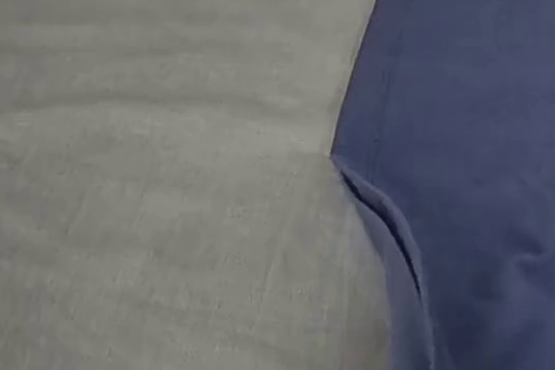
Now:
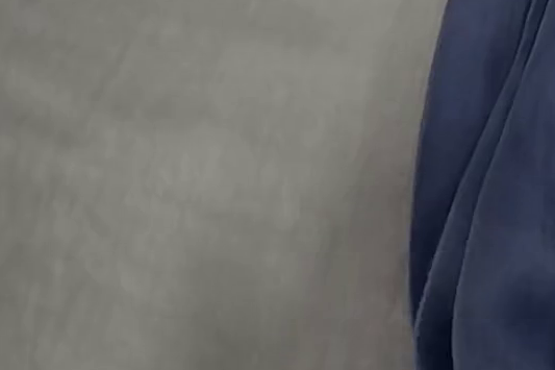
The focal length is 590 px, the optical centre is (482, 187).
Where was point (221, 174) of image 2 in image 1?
[144, 279]
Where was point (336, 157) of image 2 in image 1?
[215, 265]
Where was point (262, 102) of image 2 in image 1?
[169, 232]
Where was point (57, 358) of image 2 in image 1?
out of view
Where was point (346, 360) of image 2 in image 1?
out of view
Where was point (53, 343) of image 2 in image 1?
out of view
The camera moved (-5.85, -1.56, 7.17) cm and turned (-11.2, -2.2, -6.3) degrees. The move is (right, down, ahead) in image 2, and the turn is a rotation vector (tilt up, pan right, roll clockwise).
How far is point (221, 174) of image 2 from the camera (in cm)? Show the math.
Same point in image 1: (144, 279)
Lens distortion: too large to triangulate
Estimated depth ≈ 13.4 cm
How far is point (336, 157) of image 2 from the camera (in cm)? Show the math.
Same point in image 1: (215, 265)
Lens distortion: too large to triangulate
Estimated depth ≈ 14.2 cm
